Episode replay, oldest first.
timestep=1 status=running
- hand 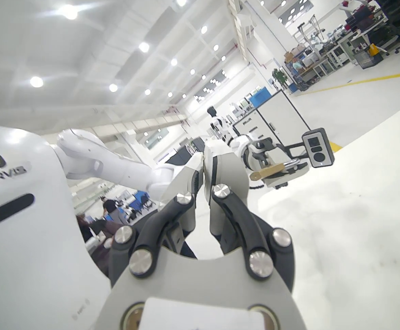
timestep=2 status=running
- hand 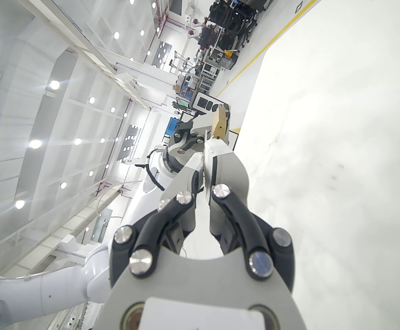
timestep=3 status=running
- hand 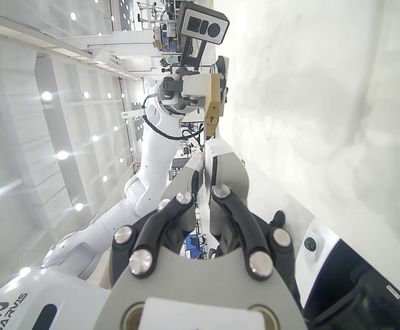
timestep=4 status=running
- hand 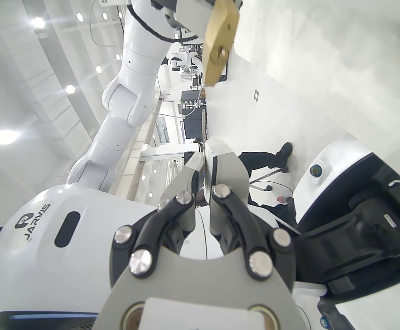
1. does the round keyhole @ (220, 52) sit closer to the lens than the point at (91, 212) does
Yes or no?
yes
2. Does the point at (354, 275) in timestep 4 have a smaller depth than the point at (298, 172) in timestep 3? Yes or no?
no
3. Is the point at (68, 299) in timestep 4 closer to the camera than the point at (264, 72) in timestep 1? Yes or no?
yes
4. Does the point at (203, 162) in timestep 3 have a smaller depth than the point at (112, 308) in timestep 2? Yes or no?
no
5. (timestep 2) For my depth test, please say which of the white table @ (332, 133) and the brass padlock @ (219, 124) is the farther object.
the white table
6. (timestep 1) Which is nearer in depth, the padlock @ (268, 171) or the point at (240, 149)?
the padlock @ (268, 171)
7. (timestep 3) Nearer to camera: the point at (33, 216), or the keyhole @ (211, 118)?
the keyhole @ (211, 118)
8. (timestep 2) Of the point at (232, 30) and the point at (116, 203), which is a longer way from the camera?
the point at (116, 203)
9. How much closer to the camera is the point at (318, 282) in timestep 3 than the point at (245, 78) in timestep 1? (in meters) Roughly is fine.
4.5 metres
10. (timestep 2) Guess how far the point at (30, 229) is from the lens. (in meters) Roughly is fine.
~3.6 metres
